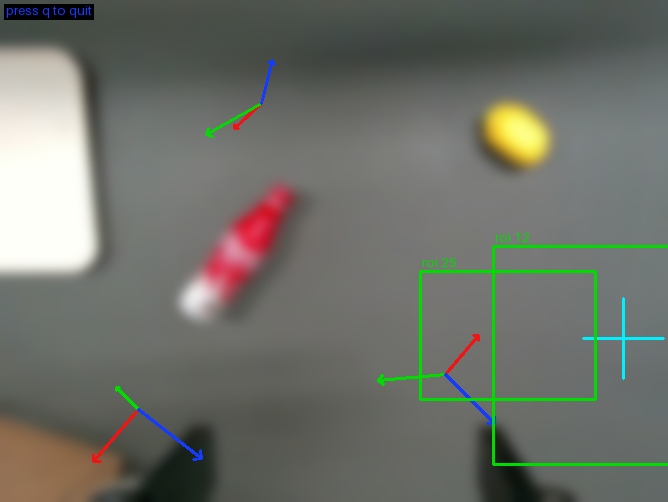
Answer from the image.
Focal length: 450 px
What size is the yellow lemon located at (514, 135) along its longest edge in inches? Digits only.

3.4

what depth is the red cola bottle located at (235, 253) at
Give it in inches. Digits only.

20.7

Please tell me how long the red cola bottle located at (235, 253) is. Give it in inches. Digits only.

8.0

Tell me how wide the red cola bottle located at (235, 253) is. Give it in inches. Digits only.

2.1

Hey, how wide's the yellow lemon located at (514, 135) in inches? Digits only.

2.3

